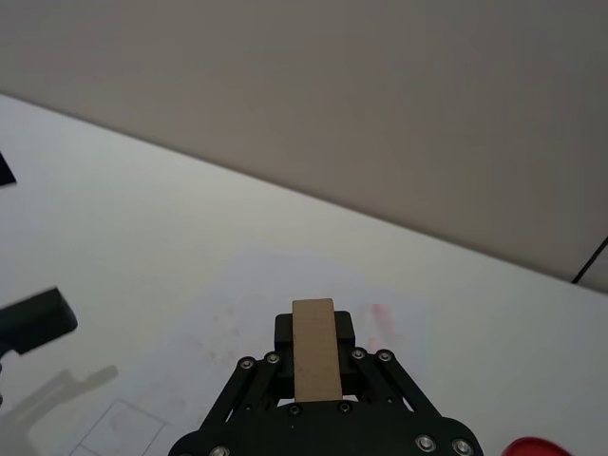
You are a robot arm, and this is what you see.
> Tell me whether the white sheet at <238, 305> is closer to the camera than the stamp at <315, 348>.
no
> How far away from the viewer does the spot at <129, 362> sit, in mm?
283 mm
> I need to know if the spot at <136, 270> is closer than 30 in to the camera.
yes
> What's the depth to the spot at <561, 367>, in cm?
31.6 cm
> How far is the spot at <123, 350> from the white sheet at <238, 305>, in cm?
9.8 cm
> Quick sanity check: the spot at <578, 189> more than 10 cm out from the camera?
yes
